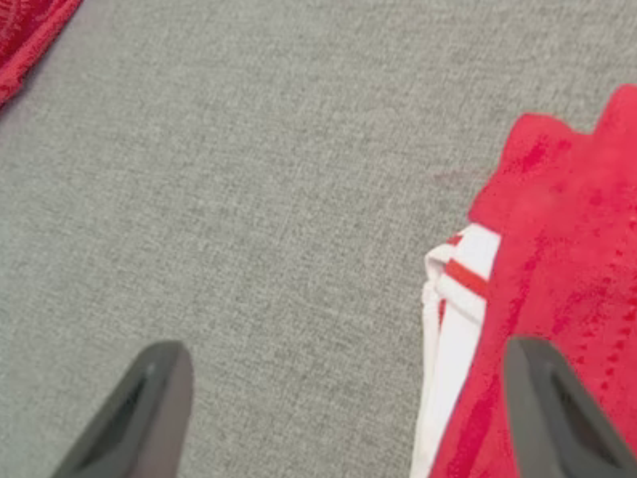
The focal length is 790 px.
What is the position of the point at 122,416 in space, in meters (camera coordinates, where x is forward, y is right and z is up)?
(0.091, -0.023, -0.021)

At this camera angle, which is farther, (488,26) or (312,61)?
(312,61)

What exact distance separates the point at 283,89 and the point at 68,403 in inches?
4.80

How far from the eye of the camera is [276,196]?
236mm

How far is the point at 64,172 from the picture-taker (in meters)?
0.31

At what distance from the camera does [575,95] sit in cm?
19.5

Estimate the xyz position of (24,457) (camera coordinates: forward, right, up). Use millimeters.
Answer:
(255, -96, -72)

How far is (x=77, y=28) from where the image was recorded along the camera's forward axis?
1.170ft

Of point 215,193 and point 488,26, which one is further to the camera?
point 215,193

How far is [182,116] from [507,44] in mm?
117

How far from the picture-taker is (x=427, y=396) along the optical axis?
0.550 ft

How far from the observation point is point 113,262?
0.27m

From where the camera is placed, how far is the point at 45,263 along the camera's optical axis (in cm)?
28.9

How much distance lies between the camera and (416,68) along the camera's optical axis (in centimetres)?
22.9

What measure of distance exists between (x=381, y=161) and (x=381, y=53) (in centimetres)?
3.9

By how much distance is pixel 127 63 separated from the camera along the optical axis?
0.32 metres

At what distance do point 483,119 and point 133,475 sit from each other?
0.15 m

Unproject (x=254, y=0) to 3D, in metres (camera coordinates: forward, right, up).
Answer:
(0.288, -0.023, 0.084)

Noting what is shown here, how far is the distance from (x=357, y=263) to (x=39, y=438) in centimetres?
12.5

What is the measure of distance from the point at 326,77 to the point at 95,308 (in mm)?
106
